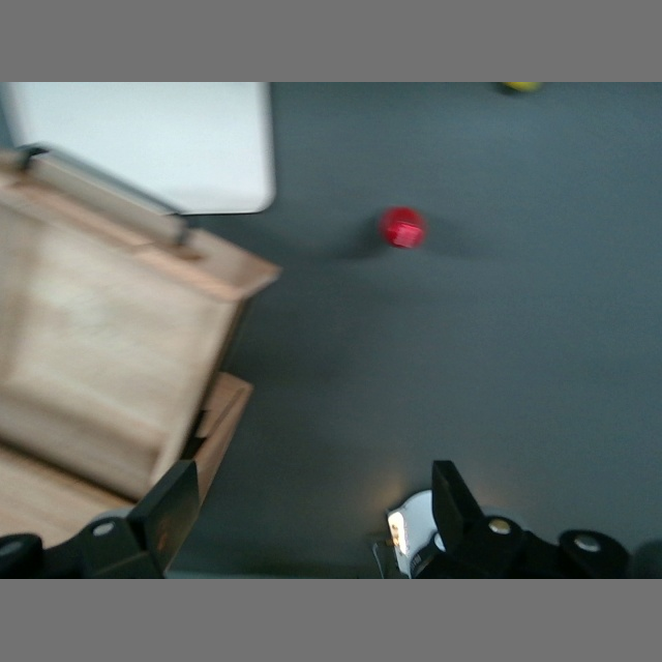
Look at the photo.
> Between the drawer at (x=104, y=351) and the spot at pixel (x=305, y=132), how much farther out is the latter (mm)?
Close to 146 mm.
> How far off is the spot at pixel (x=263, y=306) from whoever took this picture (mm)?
670 mm from the camera.
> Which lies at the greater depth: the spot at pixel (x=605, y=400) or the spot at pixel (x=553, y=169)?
The spot at pixel (x=605, y=400) is more distant.
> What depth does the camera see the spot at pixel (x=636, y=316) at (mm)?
635 mm or so.
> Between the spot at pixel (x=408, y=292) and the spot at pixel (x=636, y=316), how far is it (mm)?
~369 mm
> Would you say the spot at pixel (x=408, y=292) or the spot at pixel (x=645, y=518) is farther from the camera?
The spot at pixel (x=645, y=518) is further away.
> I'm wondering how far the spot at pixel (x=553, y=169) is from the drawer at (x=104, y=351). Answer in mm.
They're about 638 mm apart.
